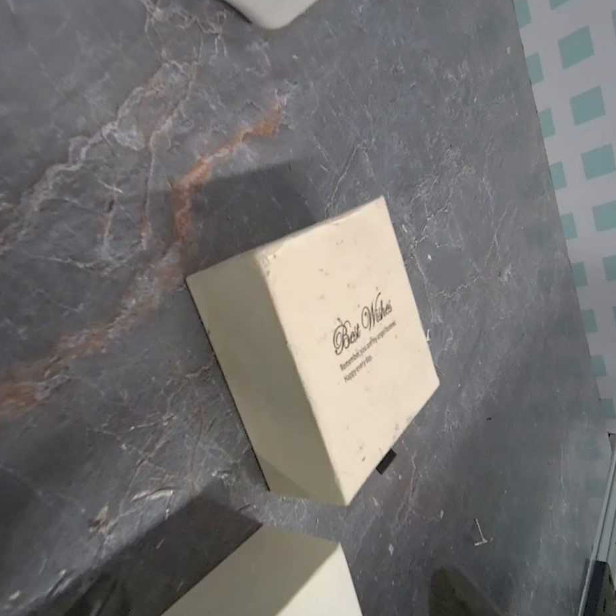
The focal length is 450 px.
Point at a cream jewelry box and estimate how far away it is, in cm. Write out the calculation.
Pixel: (309, 310)
Opposite edges: (284, 238), (375, 465)
Size in the image = √((375 − 284)² + (465 − 238)²) = 245 px
Actual size ≈ 7.7 cm
Distance = focal length × actual size ÷ size in the image = 450 × 7.7 ÷ 245 = 14.1 cm
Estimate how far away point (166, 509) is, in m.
0.14
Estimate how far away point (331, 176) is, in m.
0.21
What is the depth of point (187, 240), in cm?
15.2
